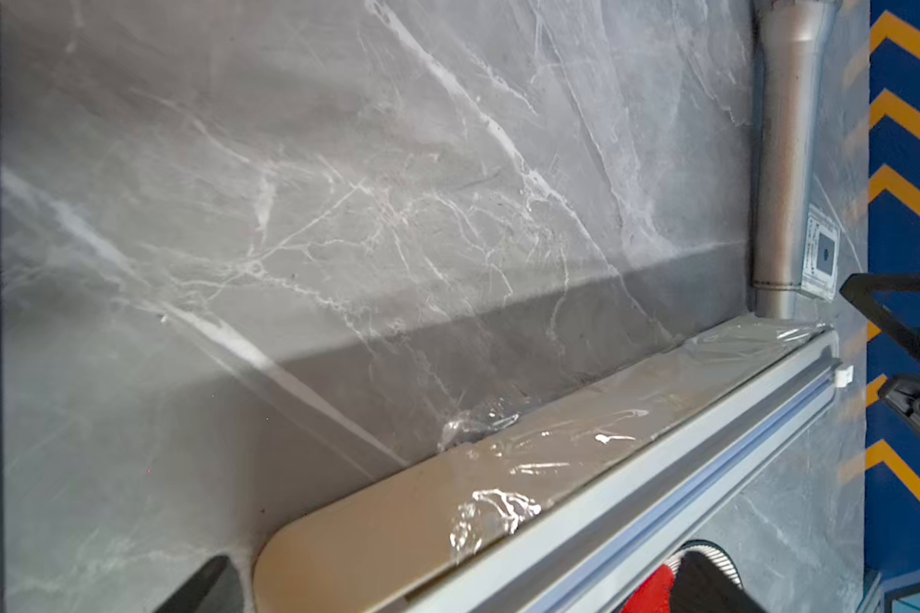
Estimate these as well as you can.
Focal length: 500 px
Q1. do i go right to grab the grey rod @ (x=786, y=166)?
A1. yes

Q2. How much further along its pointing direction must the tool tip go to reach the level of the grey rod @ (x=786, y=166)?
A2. 11.6 inches

